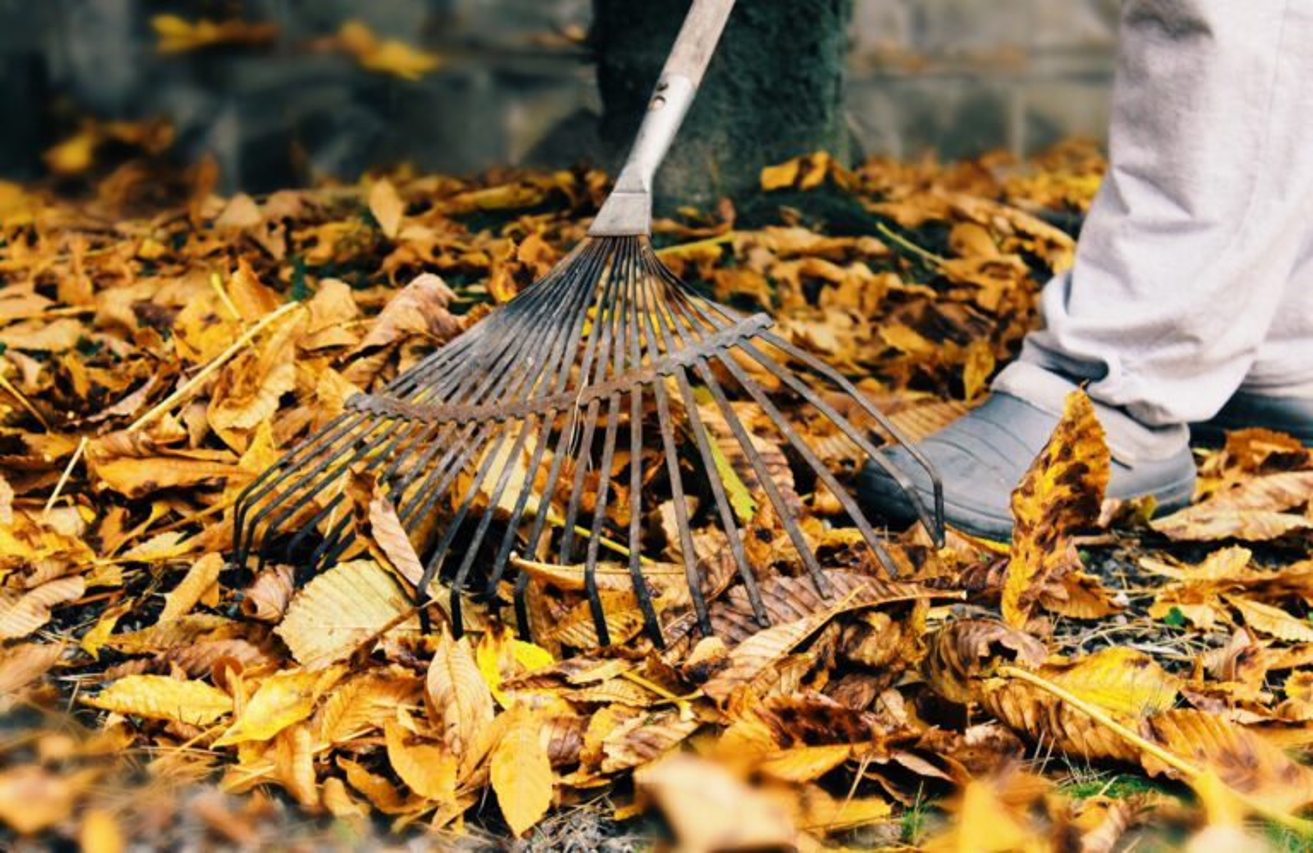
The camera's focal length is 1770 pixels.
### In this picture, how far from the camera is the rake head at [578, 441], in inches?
about 51.0 in

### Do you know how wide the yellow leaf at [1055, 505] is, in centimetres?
about 5.4 cm

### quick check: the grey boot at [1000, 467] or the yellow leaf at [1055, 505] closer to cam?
the yellow leaf

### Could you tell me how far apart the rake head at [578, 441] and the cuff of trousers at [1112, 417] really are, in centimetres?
about 41.9 cm

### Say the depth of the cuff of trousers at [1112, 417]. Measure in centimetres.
about 137.4 cm

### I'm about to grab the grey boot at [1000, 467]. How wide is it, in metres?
about 0.113 m

